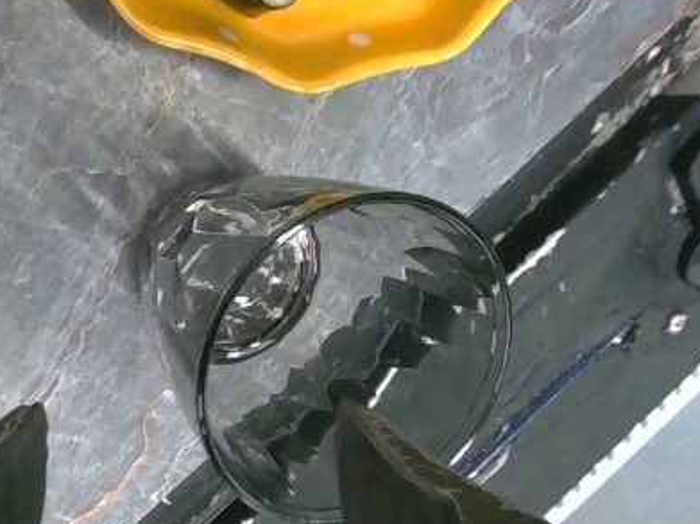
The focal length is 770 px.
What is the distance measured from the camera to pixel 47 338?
23.0 cm

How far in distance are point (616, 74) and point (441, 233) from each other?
159 mm

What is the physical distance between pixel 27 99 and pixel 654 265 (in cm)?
26.4

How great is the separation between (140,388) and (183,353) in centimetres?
8.5

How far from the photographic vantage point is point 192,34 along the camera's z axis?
207 mm

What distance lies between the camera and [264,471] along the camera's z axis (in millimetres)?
194

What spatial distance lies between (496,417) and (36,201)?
0.210 meters

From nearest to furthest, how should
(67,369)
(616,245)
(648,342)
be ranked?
(67,369) → (616,245) → (648,342)

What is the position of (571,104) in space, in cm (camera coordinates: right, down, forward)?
(8.0, -5.8, 31.2)

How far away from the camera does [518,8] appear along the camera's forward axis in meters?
0.287

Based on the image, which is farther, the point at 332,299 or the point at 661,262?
the point at 661,262

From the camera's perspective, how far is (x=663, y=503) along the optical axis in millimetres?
407

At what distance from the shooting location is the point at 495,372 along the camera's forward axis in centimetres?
20.3

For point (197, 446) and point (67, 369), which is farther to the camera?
point (197, 446)

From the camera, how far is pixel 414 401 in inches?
8.95

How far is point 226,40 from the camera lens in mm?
215

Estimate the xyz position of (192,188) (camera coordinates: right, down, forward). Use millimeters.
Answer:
(-50, -23, 242)

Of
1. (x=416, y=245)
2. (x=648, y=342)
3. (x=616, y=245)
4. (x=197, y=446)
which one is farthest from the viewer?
(x=648, y=342)

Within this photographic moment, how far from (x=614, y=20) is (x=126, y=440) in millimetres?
233

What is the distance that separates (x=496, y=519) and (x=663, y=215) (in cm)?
28.3

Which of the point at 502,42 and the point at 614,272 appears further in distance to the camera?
the point at 614,272

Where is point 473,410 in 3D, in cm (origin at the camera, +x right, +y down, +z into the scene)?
(3.1, 3.9, 20.7)

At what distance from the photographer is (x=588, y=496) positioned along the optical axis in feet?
1.231
